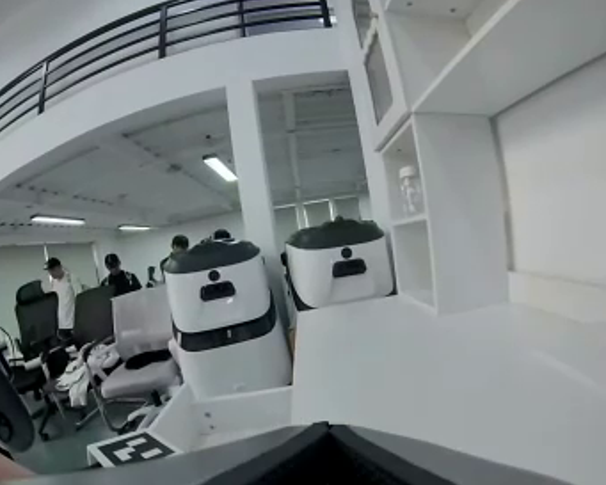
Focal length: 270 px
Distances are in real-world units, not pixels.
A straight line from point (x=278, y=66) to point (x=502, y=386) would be 233.0 centimeters long.
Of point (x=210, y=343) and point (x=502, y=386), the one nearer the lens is point (x=502, y=386).
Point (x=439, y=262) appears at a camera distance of 58.5 centimeters.
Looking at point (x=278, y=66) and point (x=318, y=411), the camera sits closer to point (x=318, y=411).
